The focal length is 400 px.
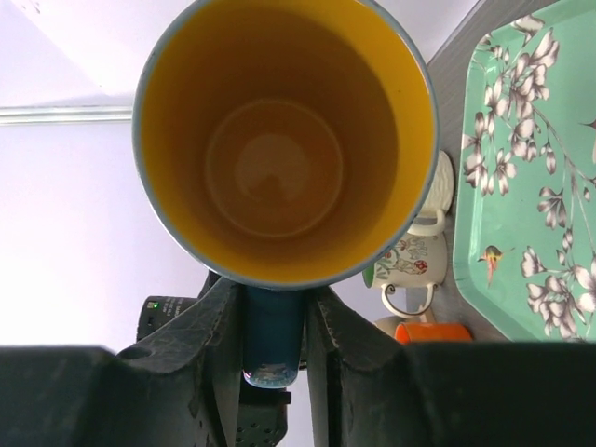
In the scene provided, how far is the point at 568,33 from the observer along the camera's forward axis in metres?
0.341

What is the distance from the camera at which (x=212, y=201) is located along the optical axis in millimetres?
149

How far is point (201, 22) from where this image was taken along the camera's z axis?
10.6 cm

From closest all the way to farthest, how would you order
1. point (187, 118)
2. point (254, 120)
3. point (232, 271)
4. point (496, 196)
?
point (232, 271) → point (187, 118) → point (254, 120) → point (496, 196)

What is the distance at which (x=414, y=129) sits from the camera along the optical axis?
0.379 ft

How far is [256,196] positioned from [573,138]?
31.0 cm

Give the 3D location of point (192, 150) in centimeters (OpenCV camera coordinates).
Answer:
(-3.6, -2.5, 13.6)

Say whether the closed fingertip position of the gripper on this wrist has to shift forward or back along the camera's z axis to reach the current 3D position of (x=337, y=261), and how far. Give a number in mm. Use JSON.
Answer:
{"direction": "back", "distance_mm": 35}

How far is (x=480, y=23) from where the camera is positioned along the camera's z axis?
1.610 feet

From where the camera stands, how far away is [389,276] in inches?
23.79

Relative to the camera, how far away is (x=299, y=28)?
118 millimetres

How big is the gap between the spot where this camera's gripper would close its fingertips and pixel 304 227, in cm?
2.2

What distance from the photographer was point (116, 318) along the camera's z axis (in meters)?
0.857

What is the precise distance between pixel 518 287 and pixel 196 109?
40.2 centimetres

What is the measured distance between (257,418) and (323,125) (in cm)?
25.8

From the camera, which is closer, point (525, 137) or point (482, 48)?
point (525, 137)

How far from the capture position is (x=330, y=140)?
154 millimetres

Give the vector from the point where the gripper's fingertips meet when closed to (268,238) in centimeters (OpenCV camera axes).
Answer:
(-0.2, -1.4, 0.3)

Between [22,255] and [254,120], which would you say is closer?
[254,120]

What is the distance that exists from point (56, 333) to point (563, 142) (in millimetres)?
951

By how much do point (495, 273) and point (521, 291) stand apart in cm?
5.2

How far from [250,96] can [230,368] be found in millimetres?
93

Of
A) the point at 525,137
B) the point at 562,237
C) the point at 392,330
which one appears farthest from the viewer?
the point at 392,330

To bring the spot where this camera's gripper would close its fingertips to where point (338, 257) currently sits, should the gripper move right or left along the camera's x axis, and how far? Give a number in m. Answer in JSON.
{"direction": "right", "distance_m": 0.020}

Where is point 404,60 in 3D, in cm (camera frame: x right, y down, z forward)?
(2.9, -4.4, 11.1)

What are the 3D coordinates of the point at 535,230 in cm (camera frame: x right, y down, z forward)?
(22.5, 0.7, 39.0)
